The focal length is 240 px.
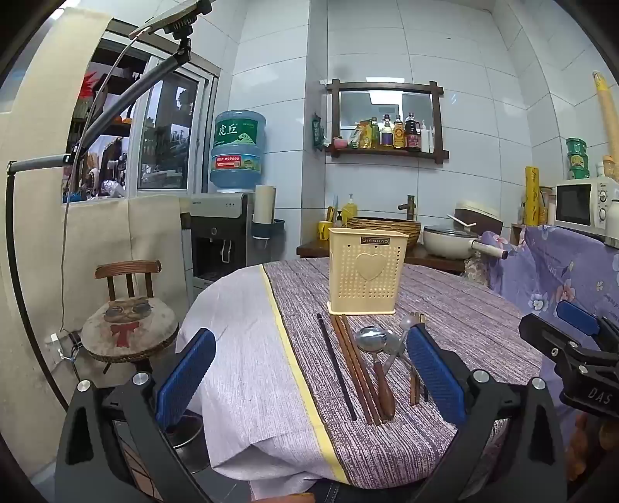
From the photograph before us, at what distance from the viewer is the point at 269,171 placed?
1161mm

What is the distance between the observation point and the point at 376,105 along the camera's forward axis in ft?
4.134

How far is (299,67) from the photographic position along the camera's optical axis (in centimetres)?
97.8

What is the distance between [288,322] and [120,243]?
777 mm

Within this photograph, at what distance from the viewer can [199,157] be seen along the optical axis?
1082mm

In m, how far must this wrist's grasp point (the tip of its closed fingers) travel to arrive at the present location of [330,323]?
0.284

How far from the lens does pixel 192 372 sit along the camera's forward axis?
0.080 meters

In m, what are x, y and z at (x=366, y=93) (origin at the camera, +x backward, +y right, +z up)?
(-1.258, 0.369, 1.097)

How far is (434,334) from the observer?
0.352 meters

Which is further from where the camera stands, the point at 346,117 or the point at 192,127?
the point at 346,117

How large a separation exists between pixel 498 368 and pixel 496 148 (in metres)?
1.518

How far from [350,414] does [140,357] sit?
502 millimetres

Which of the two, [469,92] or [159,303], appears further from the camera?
[469,92]

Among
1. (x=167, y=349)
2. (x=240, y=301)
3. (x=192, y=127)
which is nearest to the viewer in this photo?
(x=240, y=301)

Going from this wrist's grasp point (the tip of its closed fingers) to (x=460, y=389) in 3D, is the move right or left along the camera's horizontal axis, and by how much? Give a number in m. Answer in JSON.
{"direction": "right", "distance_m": 0.052}

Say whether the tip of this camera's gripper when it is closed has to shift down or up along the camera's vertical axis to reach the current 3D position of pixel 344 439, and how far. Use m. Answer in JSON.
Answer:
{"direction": "down", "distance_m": 0.128}

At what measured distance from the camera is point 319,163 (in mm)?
1335

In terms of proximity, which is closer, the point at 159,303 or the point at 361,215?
the point at 159,303

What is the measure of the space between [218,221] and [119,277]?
1.624ft

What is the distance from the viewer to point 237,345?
318mm

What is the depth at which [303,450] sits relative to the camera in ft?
0.515

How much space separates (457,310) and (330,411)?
0.383 meters

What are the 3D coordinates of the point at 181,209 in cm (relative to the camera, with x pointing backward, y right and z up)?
(-100.8, -62.3, 24.4)

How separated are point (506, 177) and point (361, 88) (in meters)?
1.117

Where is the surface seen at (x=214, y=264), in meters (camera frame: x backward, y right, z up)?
(-1.081, -0.462, -0.020)

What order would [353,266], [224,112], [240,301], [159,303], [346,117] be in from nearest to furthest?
[353,266], [240,301], [159,303], [224,112], [346,117]

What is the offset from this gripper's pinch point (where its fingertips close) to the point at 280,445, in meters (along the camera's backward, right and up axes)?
(-0.032, -0.026, -0.130)
